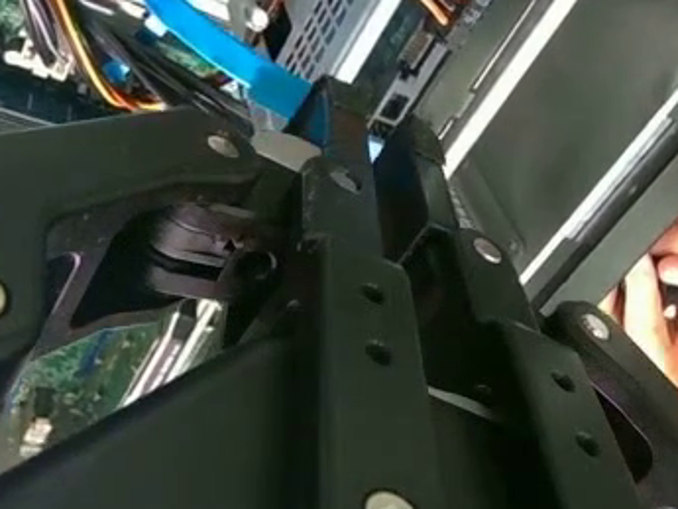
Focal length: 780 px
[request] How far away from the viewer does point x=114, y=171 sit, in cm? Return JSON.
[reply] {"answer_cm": 9.2}
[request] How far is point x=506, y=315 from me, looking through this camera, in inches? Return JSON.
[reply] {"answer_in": 4.4}
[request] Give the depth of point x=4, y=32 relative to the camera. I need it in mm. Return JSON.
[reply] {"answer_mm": 303}
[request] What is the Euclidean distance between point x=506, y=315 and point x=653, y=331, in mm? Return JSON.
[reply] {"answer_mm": 379}
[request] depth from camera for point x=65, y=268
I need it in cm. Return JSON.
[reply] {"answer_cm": 9.0}
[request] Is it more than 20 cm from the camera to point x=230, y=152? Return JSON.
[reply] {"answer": false}
